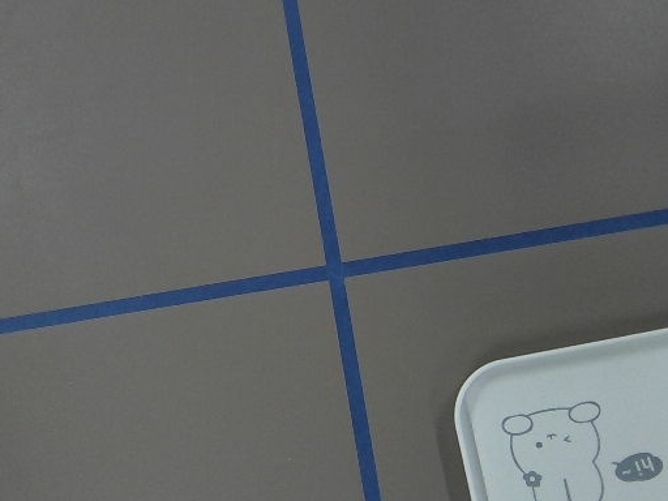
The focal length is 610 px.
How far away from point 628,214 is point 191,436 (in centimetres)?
31.1

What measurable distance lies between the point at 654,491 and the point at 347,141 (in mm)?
286

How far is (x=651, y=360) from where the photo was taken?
14.93 inches

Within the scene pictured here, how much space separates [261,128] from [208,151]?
3.9cm

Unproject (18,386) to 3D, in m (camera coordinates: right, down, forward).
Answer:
(-0.206, 0.089, 0.385)

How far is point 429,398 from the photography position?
380 millimetres

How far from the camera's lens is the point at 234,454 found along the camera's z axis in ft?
1.237

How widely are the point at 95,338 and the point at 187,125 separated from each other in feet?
0.503

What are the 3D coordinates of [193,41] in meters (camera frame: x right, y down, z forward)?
(-0.096, -0.143, 0.414)

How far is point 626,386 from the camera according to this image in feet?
1.238

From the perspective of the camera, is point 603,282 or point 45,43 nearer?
point 603,282

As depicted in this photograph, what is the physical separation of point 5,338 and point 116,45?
0.696 ft

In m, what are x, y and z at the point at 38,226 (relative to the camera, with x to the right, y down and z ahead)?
(-0.198, -0.016, 0.399)

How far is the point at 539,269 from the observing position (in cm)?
39.0

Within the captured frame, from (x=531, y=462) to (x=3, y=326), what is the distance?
1.143ft

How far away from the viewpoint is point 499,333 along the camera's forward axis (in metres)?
0.385

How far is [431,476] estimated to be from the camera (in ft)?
1.227

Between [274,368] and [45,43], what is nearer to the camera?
[274,368]

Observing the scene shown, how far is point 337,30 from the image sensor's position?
0.414 m

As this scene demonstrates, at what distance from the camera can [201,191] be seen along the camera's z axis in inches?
15.76
